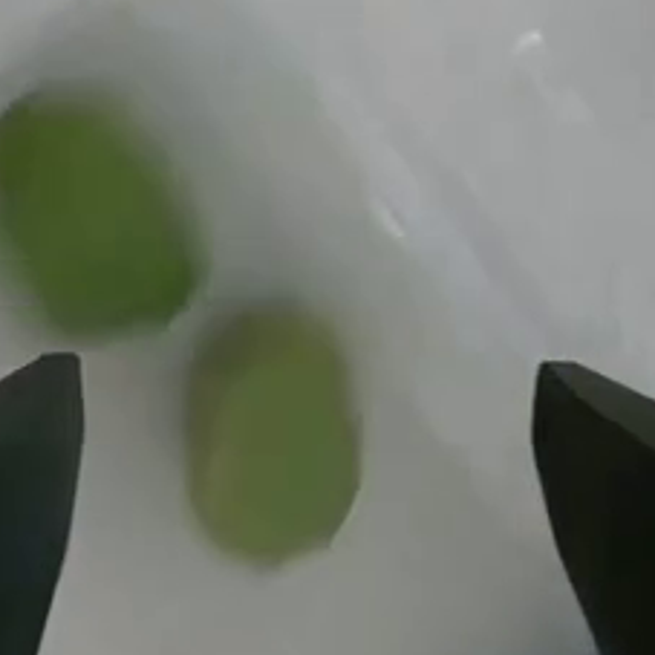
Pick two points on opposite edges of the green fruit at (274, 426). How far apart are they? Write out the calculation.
Real size ≈ 6.1 cm
Opposite edges: (274, 310), (274, 564)
Apparent size = 564 - 310 = 254 px
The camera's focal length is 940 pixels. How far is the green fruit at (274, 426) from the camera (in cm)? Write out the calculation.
Distance from the camera = focal length * real size / apparent size = 940 * 6.1 / 254 = 22.6 cm
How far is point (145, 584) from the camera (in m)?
0.247
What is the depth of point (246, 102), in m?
0.221
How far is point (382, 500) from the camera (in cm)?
26.0
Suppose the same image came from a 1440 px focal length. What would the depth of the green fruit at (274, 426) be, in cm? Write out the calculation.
Distance from the camera = focal length * real size / apparent size = 1440 * 6.1 / 254 = 34.6 cm
